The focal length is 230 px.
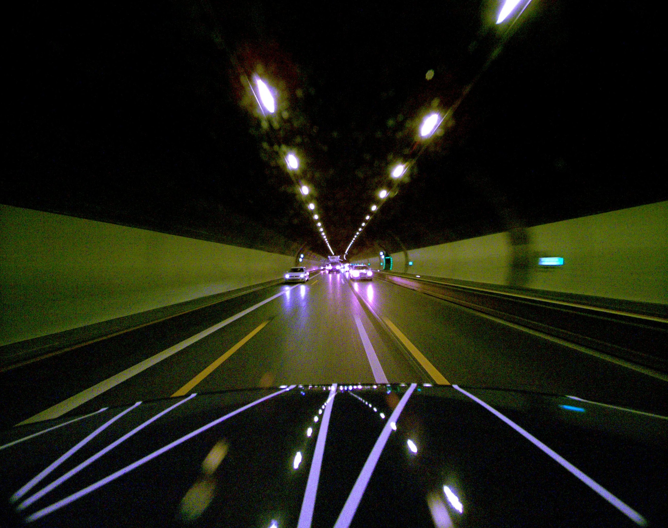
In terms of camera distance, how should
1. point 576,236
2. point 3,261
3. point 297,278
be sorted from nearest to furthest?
1. point 3,261
2. point 576,236
3. point 297,278

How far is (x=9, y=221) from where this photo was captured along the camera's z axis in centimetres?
508

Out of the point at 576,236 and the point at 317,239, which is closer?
the point at 576,236

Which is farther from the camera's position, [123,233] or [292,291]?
[292,291]

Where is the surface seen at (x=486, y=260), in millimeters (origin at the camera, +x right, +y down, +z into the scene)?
(9690, -431, 15014)

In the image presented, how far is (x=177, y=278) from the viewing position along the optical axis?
10.7 m

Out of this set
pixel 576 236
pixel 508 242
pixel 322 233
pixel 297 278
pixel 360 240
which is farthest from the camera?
pixel 360 240

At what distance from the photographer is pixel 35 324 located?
5.52 m

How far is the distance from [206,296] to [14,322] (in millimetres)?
7393

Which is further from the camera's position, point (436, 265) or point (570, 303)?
point (436, 265)

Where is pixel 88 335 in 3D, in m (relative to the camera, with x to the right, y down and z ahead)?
(-6.31, 1.77, 6.00)

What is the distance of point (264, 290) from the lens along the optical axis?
16.5 m

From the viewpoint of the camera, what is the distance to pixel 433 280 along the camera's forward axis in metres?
19.4

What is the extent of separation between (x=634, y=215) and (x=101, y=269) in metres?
16.7

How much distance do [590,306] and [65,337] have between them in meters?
15.0

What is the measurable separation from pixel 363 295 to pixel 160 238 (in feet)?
29.9

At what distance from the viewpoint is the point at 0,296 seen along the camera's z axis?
5056 mm

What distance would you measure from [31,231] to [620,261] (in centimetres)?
1692

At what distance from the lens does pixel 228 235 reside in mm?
14520

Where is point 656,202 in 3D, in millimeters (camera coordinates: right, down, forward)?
(9312, -1859, 6797)

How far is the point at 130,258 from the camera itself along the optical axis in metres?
8.22

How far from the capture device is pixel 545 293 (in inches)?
395

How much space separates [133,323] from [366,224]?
102 feet
